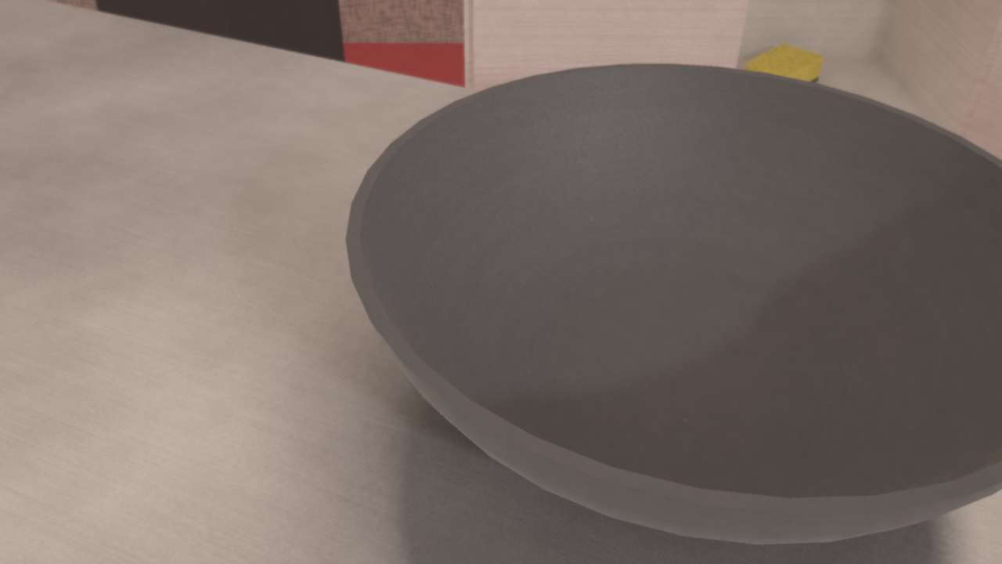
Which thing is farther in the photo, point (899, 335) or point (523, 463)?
point (899, 335)

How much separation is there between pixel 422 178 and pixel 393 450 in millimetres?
70

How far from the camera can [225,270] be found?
0.252 m

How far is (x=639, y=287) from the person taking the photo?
0.794 ft

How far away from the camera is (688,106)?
257mm

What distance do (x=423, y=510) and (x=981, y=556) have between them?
0.382 feet

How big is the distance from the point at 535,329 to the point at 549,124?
6.3cm

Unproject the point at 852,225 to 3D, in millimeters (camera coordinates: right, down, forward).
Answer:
(97, -16, 239)

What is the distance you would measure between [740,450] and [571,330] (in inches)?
2.12

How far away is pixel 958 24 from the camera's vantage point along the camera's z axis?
97.1 centimetres

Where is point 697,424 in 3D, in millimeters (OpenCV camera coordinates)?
(46, 33, 202)

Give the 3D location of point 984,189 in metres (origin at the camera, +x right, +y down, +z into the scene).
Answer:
(0.119, -0.023, 0.214)

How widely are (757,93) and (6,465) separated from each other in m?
0.216

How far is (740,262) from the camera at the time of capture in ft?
0.816

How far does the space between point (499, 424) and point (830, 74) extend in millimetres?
1113

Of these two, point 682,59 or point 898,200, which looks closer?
point 898,200

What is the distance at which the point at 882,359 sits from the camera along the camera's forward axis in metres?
0.214

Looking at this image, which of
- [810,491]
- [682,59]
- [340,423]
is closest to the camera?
[810,491]

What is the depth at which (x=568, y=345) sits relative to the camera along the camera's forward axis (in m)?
0.223

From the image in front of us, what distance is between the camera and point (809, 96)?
24.6 cm

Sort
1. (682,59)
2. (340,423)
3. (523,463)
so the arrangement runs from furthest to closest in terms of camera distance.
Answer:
(682,59) > (340,423) > (523,463)

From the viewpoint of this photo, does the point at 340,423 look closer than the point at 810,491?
No

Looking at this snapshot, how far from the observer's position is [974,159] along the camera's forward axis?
217 mm
